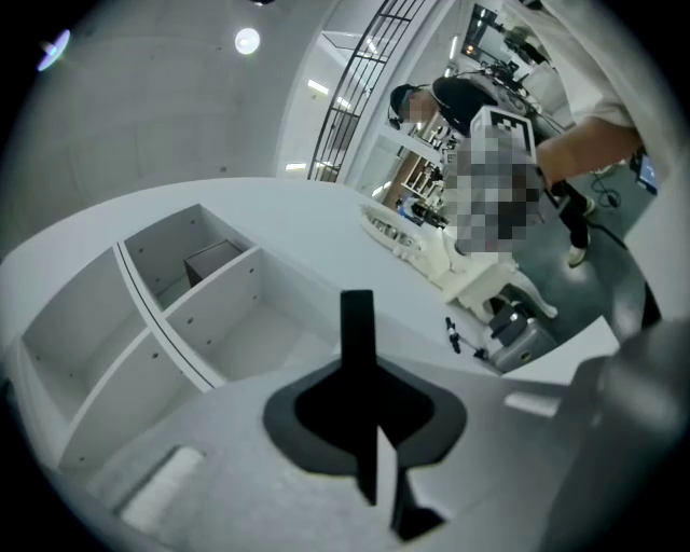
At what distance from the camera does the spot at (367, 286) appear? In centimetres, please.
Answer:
77.6
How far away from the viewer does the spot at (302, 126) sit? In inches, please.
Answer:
121.1
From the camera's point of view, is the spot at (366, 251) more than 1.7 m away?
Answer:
no
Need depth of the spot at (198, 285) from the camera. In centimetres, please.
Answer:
25.2
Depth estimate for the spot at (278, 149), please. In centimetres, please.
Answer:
299.9
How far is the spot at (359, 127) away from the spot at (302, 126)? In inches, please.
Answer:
64.3
